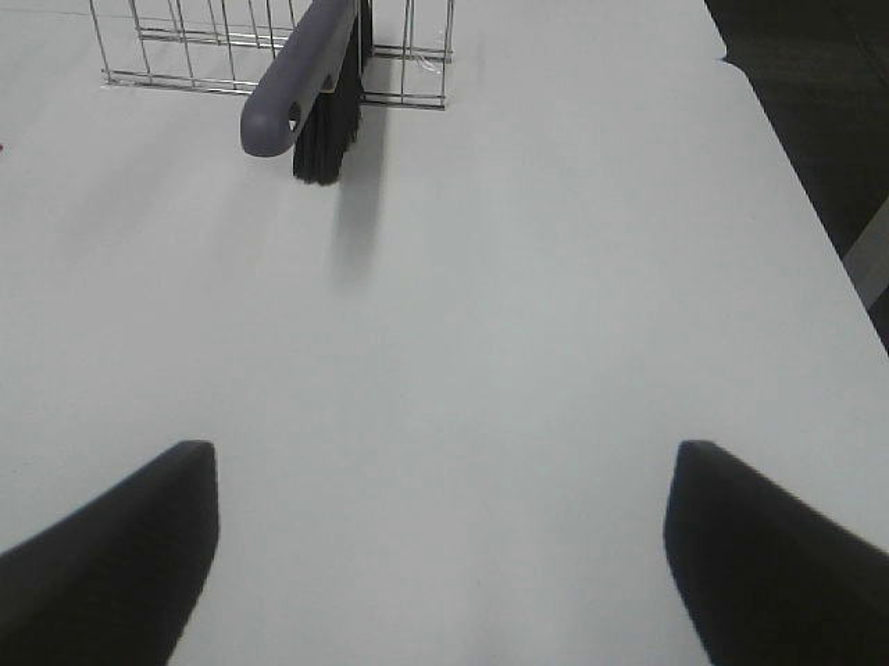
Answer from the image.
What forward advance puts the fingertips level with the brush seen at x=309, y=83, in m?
about 0.327m

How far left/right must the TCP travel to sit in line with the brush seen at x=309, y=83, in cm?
7.2cm to the left

